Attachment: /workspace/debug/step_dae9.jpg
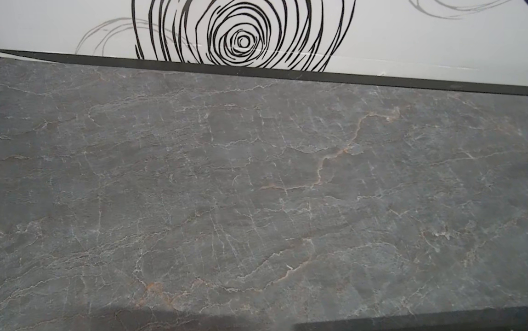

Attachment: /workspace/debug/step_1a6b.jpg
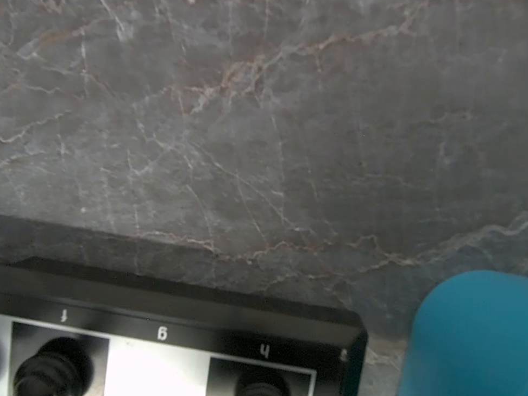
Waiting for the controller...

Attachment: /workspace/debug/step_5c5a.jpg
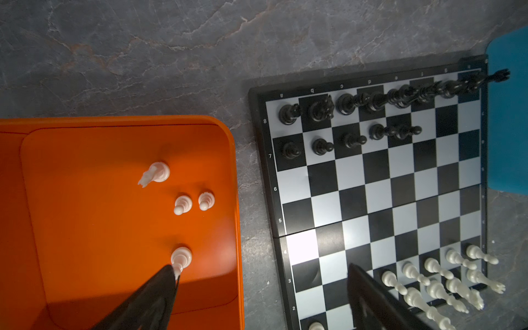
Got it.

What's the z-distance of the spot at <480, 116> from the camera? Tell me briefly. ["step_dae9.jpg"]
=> 0.559 m.
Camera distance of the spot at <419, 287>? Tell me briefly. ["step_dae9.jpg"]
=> Estimated at 0.384 m.
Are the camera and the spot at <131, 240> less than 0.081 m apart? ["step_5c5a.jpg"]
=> no
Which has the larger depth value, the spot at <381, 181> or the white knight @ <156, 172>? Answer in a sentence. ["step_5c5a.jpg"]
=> It would be the spot at <381, 181>.
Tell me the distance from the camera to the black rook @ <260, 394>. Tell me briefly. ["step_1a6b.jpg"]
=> Depth: 0.104 m.
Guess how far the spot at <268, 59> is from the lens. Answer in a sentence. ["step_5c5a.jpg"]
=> I'd say 0.188 m.
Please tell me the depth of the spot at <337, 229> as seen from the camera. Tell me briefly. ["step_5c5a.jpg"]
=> About 0.202 m.
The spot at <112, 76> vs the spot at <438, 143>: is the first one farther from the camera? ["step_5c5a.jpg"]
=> no
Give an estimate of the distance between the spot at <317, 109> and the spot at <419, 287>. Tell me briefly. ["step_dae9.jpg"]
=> roughly 0.240 m
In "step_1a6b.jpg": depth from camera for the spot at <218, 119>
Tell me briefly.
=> Roughly 0.121 m from the viewpoint.
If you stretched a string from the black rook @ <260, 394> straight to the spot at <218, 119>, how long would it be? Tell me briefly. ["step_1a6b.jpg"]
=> Straight line: 0.081 m.
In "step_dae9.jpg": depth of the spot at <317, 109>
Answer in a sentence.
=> The camera is 0.475 m from the spot at <317, 109>.
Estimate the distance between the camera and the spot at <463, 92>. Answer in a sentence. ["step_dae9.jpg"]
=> The camera is 0.579 m from the spot at <463, 92>.
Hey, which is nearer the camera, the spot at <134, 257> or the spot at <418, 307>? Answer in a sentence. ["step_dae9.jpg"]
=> The spot at <134, 257> is nearer.
